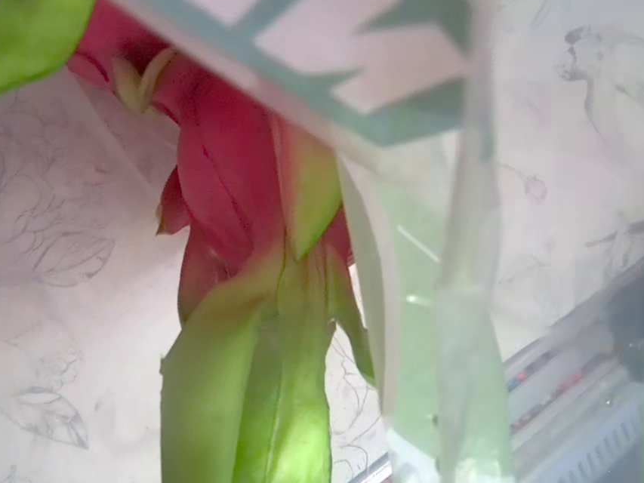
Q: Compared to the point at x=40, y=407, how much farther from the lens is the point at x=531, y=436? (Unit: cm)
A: 14.6 centimeters
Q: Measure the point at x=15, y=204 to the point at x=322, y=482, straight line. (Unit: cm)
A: 21.0 centimeters
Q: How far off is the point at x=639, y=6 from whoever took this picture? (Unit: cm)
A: 43.4 centimeters
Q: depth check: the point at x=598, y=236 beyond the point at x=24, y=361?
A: Yes
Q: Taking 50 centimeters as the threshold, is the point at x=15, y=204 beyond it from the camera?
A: No
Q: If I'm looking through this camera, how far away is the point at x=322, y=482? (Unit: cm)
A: 13.6 centimeters
